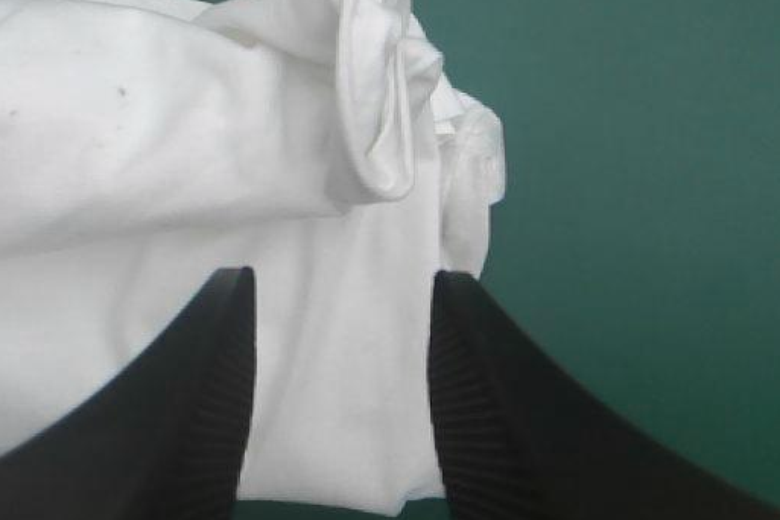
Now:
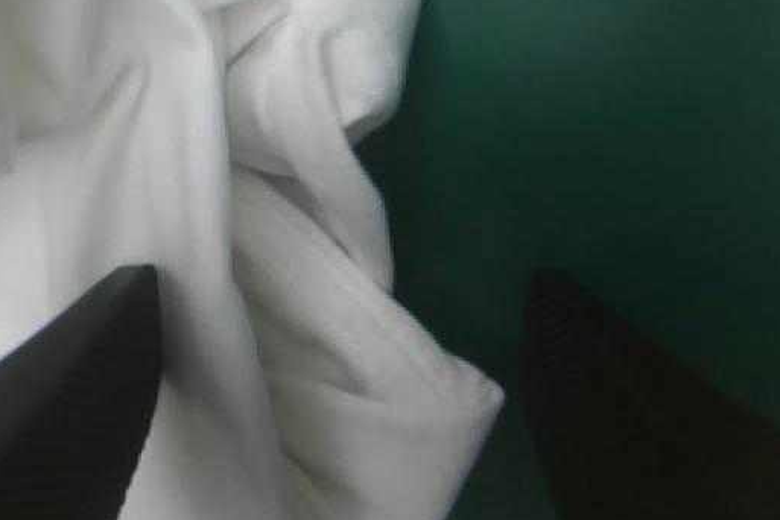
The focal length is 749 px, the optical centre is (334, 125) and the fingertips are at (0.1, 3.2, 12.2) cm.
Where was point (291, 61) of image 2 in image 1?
[464, 170]
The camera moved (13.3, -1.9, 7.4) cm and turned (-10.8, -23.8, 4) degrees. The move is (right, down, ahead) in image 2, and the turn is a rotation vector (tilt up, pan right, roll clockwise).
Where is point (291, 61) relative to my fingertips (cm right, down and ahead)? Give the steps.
Same point in image 1: (464, 170)
Lens distortion: small
Corrected for the turn = (464, 170) rotated by (10.8, 23.8, -4) degrees = (834, -2)
Shift in x = 834 - 291 = 543 px
Pixels from centre = 834 - 334 = 500 px
Depth = (focal length × move right - pixels from centre × move ahead) / shift = (749 × 13.3 - 500 × 7.4) / 543 = (9961.7 - 3700) / 543 = 6261.7 / 543 = 11.5 cm
Right of the camera = (x - centre x) × depth / focal length = (291 - 334) × 11.5 / 749 = -0.7 cm
Down from the camera = (y - centre y) × depth / focal length = (61 - 125) × 11.5 / 749 = -1.0 cm
From the fingertips = (right, down, depth) - fingertips = (-0.7, -1.0, 11.5) - (0.1, 3.2, 12.2) = (-0.8, -4.2, -0.7) cm
Between the fingers? no
